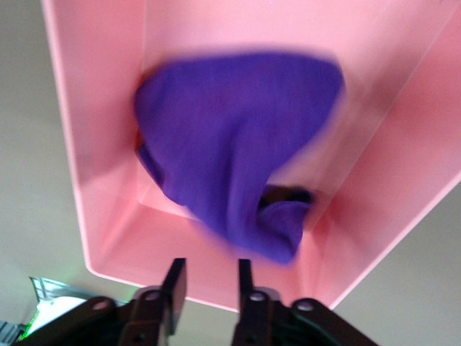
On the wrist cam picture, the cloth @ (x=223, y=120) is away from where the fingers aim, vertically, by 0.096 meters up.
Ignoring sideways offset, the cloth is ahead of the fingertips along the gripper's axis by 0.092 meters.
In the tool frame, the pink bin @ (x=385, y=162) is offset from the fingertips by 0.138 meters right, 0.061 meters up and 0.072 meters forward.
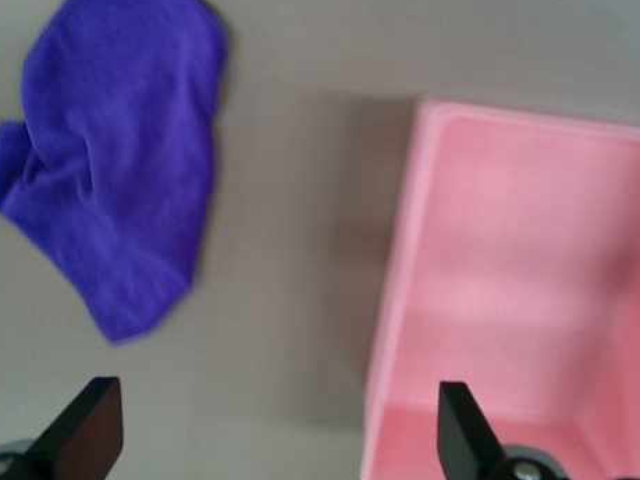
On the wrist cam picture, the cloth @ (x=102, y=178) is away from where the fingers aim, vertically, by 0.042 meters up.
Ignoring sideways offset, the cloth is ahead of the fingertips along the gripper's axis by 0.277 meters.
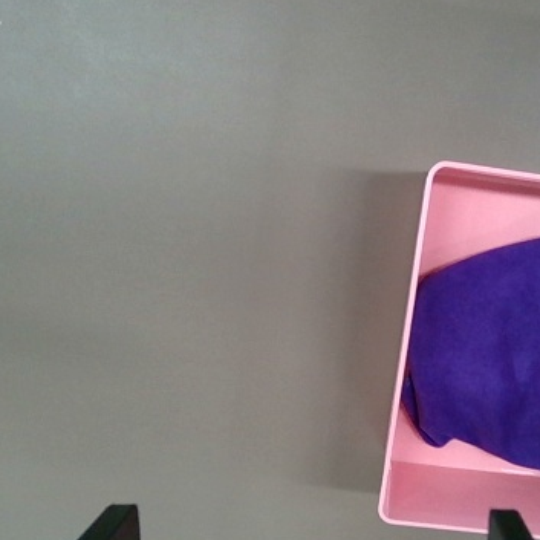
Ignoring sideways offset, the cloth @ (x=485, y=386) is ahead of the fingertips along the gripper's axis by 0.405 meters.
